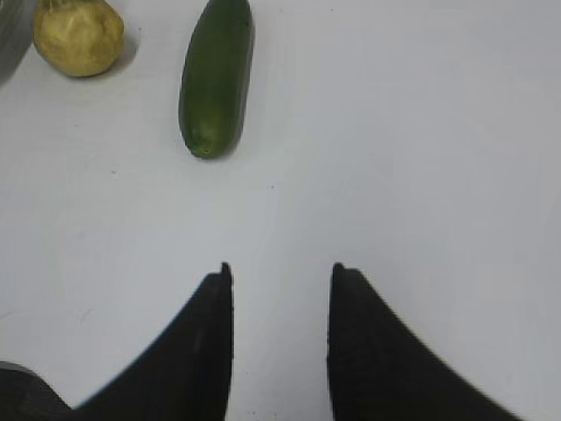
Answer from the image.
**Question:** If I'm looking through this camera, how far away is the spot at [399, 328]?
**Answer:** around 9.4 centimeters

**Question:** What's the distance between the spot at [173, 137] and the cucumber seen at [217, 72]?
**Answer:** around 6.1 centimeters

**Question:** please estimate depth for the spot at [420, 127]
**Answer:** around 44.3 centimeters

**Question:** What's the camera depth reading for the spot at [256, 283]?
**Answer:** around 36.5 centimeters

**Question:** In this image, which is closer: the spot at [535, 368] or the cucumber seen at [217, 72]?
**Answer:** the spot at [535, 368]

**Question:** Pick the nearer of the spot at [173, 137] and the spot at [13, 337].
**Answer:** the spot at [13, 337]

